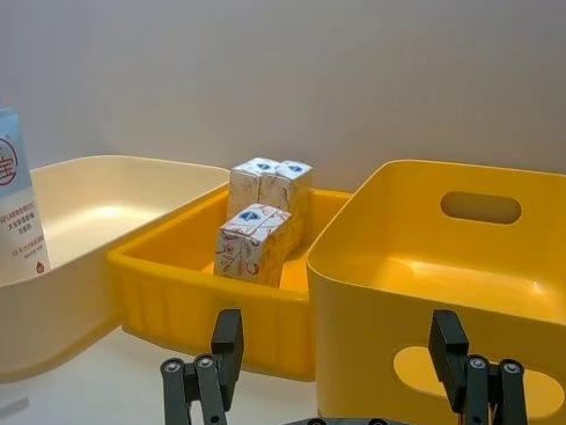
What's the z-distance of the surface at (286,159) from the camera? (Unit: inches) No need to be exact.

22

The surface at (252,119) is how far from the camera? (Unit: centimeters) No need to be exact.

56

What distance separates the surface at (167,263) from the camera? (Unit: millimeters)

426

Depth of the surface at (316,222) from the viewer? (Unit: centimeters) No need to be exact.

53

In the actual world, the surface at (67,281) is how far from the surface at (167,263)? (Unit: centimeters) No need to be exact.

10

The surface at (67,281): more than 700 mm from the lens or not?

no

